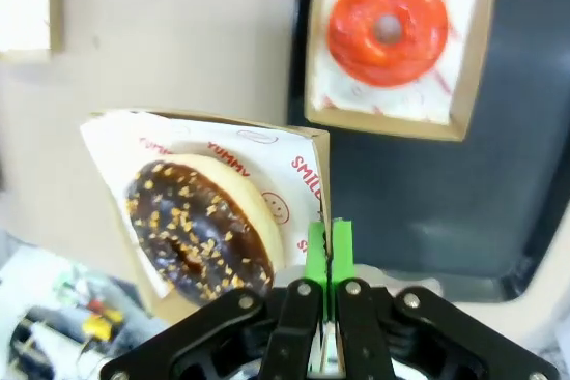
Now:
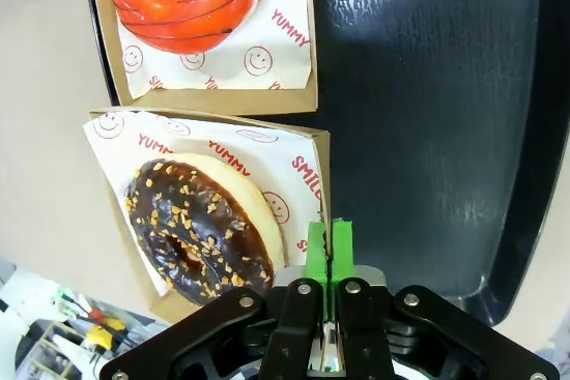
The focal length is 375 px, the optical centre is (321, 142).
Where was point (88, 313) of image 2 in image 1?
[87, 302]
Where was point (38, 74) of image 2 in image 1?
[172, 67]
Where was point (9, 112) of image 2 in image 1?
[110, 95]
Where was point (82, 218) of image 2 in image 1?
hidden
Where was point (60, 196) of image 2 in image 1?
hidden
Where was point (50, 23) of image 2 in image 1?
[207, 24]
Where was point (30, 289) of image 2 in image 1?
[32, 273]
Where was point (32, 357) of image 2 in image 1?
out of view
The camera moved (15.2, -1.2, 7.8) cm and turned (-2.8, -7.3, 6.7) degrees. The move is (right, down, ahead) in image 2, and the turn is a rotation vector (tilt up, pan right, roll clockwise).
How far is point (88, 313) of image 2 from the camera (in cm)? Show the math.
Match in image 1: (87, 302)
Lens distortion: too large to triangulate
Estimated depth: about 71.7 cm
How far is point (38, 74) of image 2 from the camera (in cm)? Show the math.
Match in image 1: (172, 67)
Lens distortion: too large to triangulate
Estimated depth: about 27.1 cm
